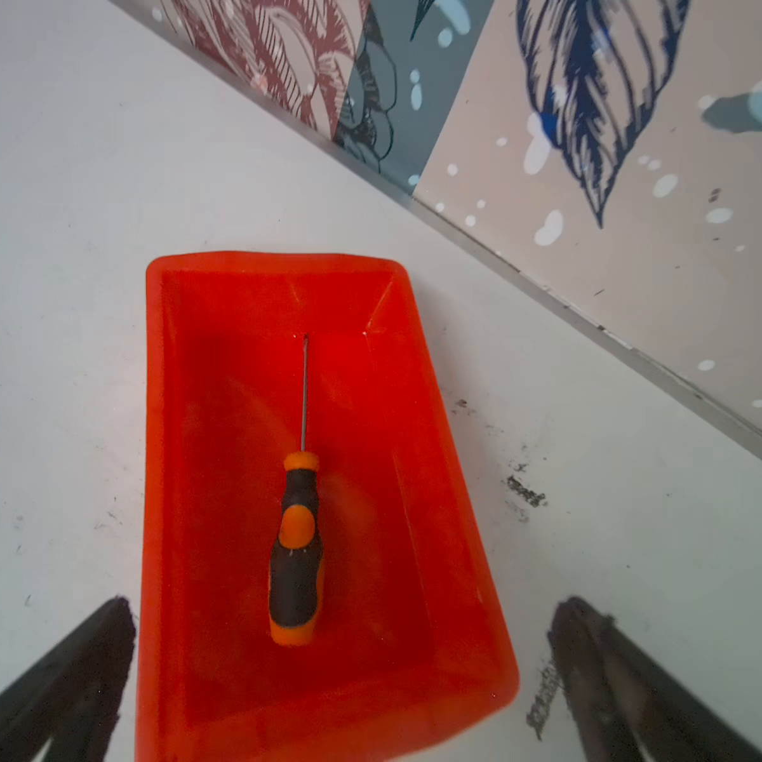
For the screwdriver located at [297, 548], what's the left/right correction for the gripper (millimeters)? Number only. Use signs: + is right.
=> -19
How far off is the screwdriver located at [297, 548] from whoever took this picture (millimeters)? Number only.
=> 187
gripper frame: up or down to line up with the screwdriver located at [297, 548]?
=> down
